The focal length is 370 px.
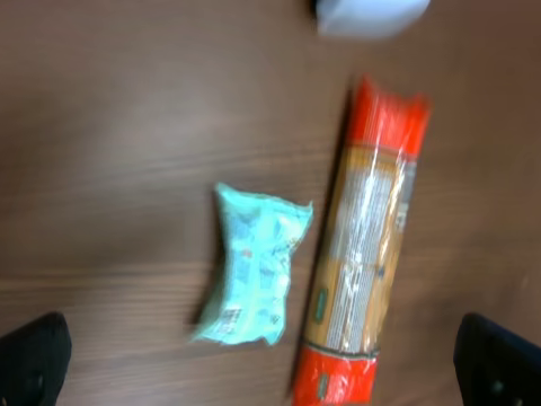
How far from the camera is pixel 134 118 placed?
27.1cm

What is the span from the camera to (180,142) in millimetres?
287

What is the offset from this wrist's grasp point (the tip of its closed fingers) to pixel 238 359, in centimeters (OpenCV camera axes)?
(-2.4, 10.6, 23.0)

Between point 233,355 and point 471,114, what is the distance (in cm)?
37.0

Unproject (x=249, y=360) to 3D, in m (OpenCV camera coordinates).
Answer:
(-0.019, 0.143, 0.331)

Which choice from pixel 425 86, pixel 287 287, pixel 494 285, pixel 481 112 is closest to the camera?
pixel 287 287

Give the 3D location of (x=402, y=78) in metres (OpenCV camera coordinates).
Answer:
(0.135, -0.128, 0.380)

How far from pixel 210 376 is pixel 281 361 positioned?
0.227ft

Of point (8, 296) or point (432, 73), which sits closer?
point (8, 296)

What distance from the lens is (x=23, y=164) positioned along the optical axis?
242 millimetres

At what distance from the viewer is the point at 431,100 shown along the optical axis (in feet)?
1.310

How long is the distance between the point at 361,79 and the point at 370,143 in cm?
7.5

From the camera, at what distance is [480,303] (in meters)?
0.463

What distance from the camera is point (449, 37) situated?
1.320 feet

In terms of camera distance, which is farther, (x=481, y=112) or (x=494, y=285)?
(x=494, y=285)

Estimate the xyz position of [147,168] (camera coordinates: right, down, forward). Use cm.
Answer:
(-9.5, -2.6, 27.8)

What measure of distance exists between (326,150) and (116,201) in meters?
0.191

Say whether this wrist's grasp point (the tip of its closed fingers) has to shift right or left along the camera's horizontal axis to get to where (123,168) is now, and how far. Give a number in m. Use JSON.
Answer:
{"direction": "left", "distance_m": 0.106}

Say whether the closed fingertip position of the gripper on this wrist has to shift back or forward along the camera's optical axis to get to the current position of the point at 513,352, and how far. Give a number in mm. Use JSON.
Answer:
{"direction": "back", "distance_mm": 20}

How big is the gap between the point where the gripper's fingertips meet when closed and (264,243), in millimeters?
199

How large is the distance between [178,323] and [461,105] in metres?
0.378

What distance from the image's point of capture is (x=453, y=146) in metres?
0.420

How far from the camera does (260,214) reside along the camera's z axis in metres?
0.292

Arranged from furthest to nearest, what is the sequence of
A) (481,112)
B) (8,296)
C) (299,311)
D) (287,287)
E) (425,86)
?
(481,112), (425,86), (299,311), (287,287), (8,296)

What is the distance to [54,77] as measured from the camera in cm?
24.6

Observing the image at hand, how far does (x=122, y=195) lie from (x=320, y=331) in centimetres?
20.6
